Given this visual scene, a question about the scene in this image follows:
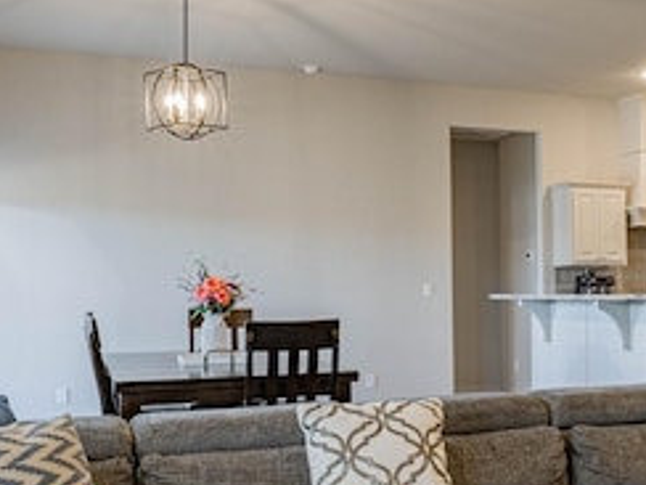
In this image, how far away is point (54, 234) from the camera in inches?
278

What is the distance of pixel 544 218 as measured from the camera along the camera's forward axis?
7.95 m

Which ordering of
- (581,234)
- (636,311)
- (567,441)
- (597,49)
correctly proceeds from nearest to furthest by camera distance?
(567,441) < (636,311) < (597,49) < (581,234)

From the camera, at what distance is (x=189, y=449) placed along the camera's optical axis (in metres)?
2.72

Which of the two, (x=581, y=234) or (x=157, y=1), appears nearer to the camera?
(x=157, y=1)

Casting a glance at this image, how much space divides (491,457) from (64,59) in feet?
17.4

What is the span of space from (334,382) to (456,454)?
6.09 feet

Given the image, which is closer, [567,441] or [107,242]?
[567,441]

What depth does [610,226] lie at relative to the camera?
25.6 feet

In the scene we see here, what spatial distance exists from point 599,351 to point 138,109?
12.6 feet

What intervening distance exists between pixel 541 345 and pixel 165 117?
342 centimetres

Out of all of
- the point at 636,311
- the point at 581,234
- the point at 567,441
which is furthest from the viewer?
the point at 581,234

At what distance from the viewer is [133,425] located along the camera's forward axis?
280 centimetres

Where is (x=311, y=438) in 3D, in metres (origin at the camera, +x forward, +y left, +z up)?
(2.67, 0.03, -0.57)

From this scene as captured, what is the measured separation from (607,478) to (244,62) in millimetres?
5073

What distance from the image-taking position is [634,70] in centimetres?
705

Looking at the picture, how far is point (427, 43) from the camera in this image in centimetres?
647

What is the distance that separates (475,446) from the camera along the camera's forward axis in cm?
285

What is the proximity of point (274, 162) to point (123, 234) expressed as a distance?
1240 millimetres

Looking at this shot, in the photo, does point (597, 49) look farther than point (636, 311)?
Yes

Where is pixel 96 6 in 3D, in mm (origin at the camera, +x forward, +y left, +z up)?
(5950, 1308, 1407)

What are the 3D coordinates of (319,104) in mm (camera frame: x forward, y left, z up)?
(7529, -4, 1095)

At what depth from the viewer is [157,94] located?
510cm
